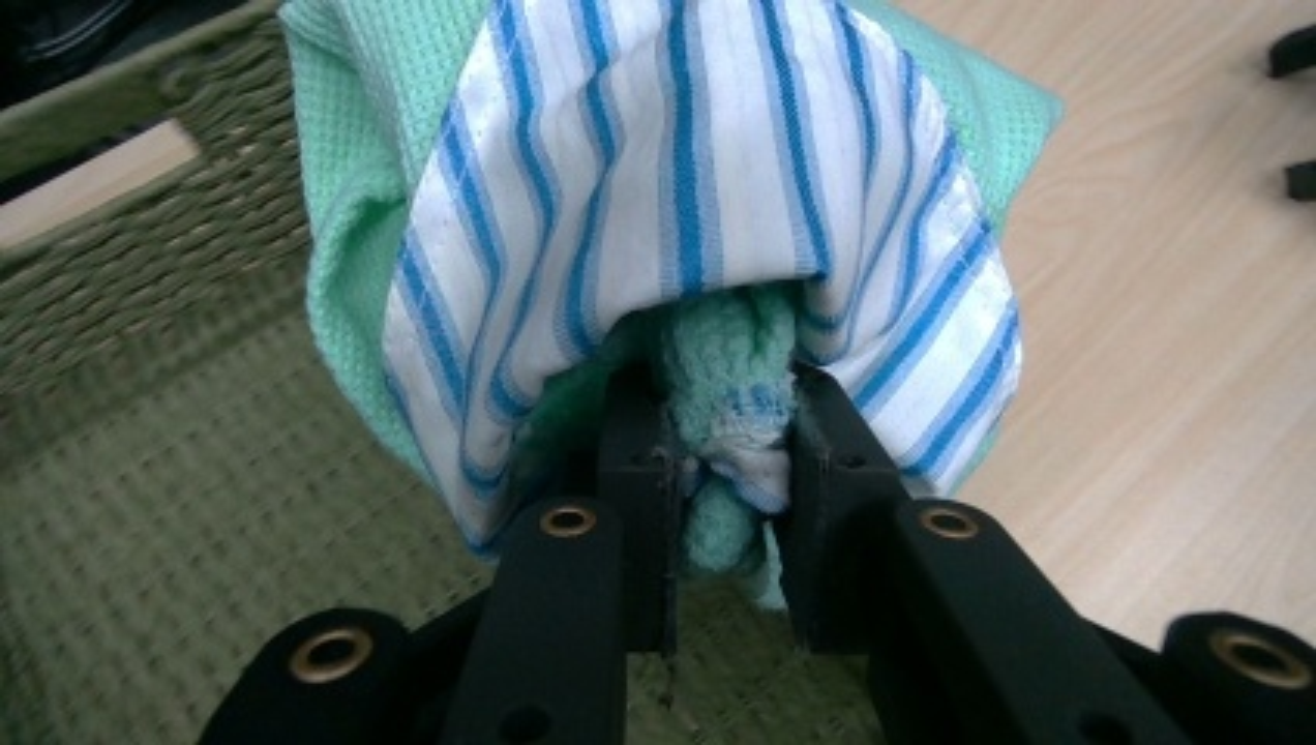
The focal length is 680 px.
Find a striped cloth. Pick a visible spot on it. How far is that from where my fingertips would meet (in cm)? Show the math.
Where the fingertips would meet: at (715, 417), depth ~ 11.4 cm
Striped cloth: at (693, 147), depth ~ 7.5 cm
Ahead = object depth - fingertip depth = 7.5 - 11.4 = -3.9 cm
Right of the fingertips ~ -0.6 cm
Down from the fingertips ~ -3.3 cm
Straight-line distance = sqrt(ahead**2 + right**2 + down**2) = sqrt((-3.9)**2 + (-0.6)**2 + (-3.3)**2) = 5.1 cm
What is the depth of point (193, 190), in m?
0.280
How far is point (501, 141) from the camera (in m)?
0.085
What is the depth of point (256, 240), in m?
0.315
